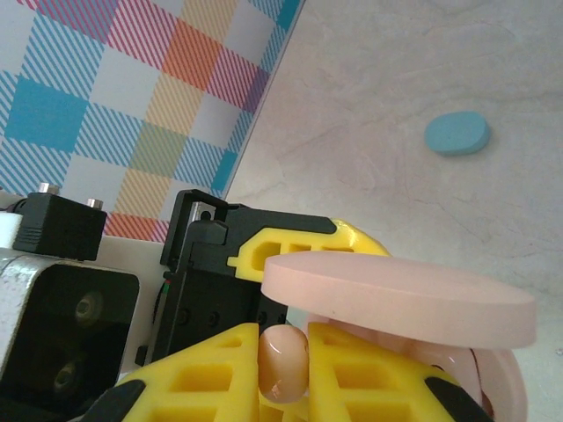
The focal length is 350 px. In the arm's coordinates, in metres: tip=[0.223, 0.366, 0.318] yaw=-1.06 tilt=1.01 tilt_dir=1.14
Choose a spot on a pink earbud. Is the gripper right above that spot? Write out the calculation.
Pink earbud: pixel (283, 360)
Spot straight below the gripper: (520, 322)
Error right in the picture ≈ 0.010 m, after correcting for the viewing angle (in raw pixels, the point is left of the landing spot)
Error up in the picture ≈ -0.003 m
Picture right, in the arm's axes = (cos(yaw), sin(yaw)) = (cos(-1.06), sin(-1.06)) = (0.489, -0.872)
Picture up, in the arm's axes = (-sin(yaw), cos(yaw)) = (0.872, 0.489)
Move = error right * picture right + error up * picture up = 0.010 * (0.489, -0.872) + (-0.003) * (0.872, 0.489) = (0.002, -0.010) m
Goal = tip + move = (0.223, 0.366) + (0.002, -0.010) = (0.225, 0.356) m
Distance to move = sqrt(0.002^2 + (-0.010)^2) = 0.010 m
Lined up (within 0.02 m)? 0.010 < 0.02, so yes
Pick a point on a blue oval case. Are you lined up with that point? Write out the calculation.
Blue oval case: pixel (457, 134)
Spot straight below the gripper: (520, 322)
Error right in the picture ≈ -0.015 m
Error up in the picture ≈ 0.180 m
Picture right, in the arm's axes = (cos(yaw), sin(yaw)) = (cos(-1.06), sin(-1.06)) = (0.489, -0.872)
Picture up, in the arm's axes = (-sin(yaw), cos(yaw)) = (0.872, 0.489)
Move = error right * picture right + error up * picture up = -0.015 * (0.489, -0.872) + 0.180 * (0.872, 0.489) = (0.150, 0.101) m
Goal = tip + move = (0.223, 0.366) + (0.150, 0.101) = (0.373, 0.467) m
Distance to move = sqrt(0.150^2 + 0.101^2) = 0.181 m
Lined up (within 0.02 m)? 0.181 >= 0.02, so no
